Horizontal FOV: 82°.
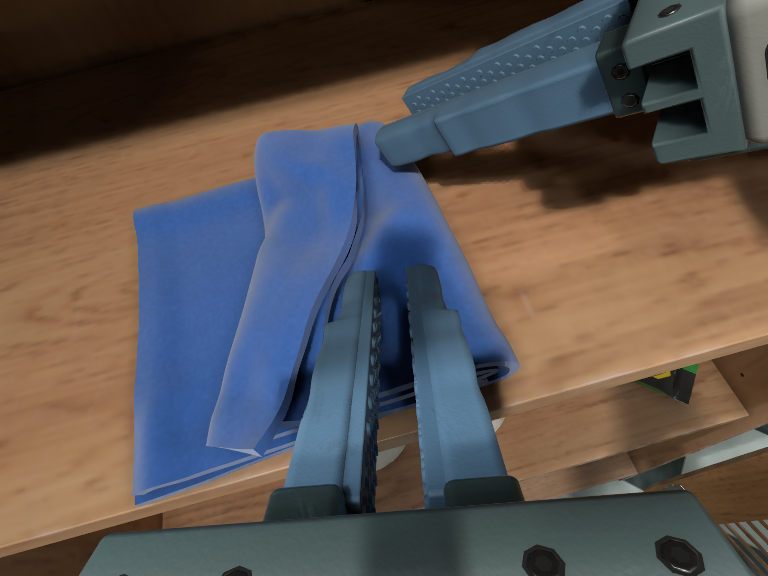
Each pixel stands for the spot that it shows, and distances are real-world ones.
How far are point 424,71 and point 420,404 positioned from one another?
0.922 ft

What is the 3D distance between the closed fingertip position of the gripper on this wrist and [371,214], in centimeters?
6.3

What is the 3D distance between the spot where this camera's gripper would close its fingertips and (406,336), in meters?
0.02

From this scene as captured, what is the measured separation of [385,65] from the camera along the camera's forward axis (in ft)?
1.05

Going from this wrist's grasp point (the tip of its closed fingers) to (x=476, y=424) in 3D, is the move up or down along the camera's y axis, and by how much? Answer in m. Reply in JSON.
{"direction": "down", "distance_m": 0.027}

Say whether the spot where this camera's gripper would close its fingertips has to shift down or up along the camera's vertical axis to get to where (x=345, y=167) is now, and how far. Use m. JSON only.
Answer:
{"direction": "up", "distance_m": 0.055}

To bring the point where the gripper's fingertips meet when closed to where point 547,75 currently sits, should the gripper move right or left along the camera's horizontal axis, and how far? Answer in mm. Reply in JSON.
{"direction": "right", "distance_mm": 48}

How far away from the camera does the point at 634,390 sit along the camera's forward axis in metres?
0.51

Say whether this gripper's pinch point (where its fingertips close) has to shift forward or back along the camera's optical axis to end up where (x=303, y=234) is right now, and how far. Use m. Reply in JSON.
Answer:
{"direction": "forward", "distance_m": 0.033}

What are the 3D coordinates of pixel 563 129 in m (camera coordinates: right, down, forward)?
(0.109, -0.096, 0.267)

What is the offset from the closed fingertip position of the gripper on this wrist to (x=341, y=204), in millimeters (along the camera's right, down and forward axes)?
(-22, -37, 28)

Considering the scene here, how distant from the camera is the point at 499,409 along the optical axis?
0.614ft

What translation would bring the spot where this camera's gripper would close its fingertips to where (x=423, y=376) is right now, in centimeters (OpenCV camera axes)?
(0.6, 2.1, -6.5)

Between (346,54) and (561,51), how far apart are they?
0.21 m

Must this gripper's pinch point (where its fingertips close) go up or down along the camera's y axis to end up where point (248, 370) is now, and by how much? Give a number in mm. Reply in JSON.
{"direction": "down", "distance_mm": 31}

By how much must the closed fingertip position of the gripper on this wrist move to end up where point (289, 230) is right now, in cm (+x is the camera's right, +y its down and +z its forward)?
(-4.7, -2.6, 3.6)

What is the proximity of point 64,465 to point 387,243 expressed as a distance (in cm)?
17.3

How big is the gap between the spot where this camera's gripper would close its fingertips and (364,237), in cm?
4.7

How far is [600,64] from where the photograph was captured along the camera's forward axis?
12.4cm

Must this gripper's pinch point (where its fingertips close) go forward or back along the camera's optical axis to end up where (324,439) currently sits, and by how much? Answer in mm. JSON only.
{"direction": "back", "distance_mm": 81}
